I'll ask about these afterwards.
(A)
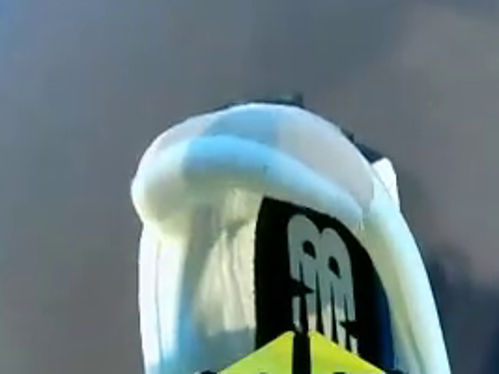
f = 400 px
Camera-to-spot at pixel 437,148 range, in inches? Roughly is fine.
7
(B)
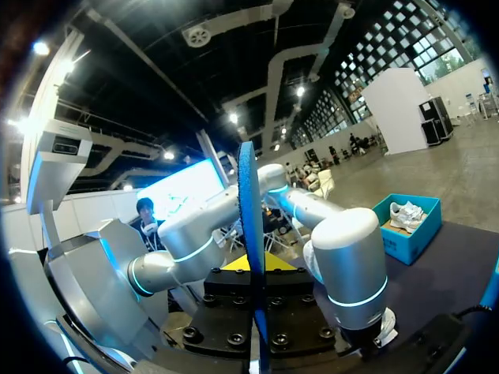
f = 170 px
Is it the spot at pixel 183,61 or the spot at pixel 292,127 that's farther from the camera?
spot at pixel 292,127
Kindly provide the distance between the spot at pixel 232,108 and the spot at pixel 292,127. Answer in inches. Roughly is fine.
118
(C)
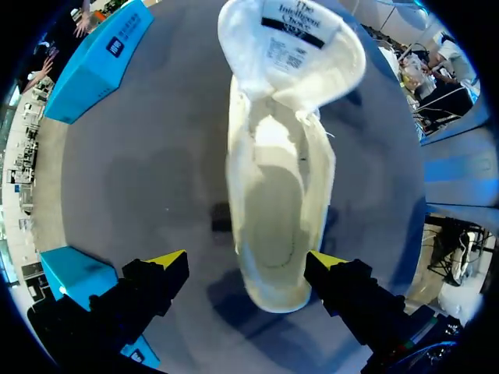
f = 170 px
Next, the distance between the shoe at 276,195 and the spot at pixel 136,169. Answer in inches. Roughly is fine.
9
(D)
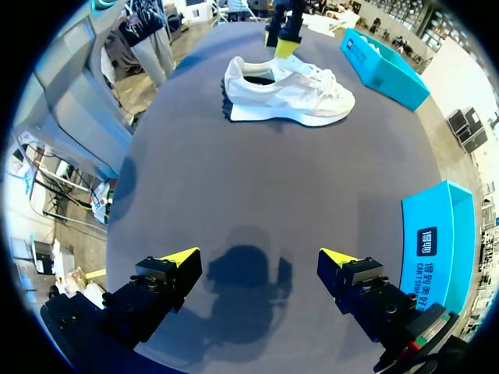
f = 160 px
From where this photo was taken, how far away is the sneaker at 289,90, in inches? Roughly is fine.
9
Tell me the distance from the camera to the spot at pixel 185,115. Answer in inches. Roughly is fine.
12
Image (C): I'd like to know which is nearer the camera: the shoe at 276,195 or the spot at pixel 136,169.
shoe at 276,195
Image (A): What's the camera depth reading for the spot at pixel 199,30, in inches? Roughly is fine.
8
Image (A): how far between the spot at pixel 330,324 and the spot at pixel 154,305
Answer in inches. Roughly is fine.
2
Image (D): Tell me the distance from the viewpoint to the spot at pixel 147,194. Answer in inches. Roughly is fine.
10
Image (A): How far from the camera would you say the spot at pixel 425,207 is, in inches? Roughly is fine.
7
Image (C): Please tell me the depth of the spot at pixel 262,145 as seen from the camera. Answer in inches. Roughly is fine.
8
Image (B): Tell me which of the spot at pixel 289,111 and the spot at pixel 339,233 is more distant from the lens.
spot at pixel 289,111
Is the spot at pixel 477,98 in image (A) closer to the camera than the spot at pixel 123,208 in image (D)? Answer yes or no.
yes
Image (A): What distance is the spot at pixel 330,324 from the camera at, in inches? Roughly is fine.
4
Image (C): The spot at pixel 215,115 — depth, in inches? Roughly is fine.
9
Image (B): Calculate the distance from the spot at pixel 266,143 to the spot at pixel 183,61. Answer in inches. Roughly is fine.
193
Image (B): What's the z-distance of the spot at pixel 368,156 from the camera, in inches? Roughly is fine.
220
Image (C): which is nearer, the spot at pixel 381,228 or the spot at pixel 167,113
spot at pixel 381,228
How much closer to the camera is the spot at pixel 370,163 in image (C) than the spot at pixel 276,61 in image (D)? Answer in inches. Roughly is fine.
2
